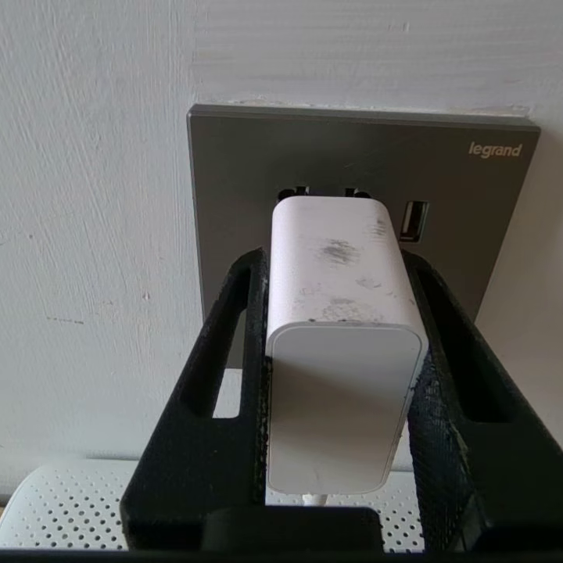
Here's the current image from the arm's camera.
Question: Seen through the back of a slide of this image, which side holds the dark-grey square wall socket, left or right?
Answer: left

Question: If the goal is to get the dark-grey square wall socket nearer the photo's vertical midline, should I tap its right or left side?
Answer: right

